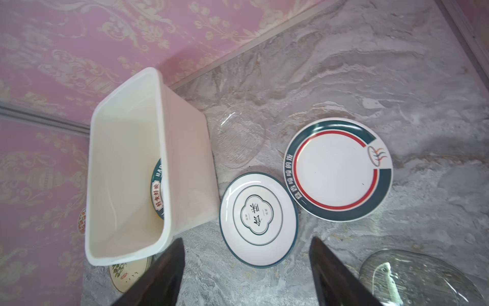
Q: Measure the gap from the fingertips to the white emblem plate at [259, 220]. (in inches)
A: Around 11.8 in, I'd say.
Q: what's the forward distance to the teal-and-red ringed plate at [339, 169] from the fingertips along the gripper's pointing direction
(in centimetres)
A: The teal-and-red ringed plate at [339, 169]: 21.4 cm.
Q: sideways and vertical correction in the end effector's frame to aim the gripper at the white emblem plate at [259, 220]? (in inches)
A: Shift 1.3 in right and 8.3 in down.
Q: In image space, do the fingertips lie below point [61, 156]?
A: Yes.
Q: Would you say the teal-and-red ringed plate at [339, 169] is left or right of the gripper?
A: Easy: right.
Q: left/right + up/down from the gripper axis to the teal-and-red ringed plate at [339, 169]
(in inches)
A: Go 7.2 in right and 3.7 in down.
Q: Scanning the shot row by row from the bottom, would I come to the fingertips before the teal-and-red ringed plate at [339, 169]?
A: Yes.
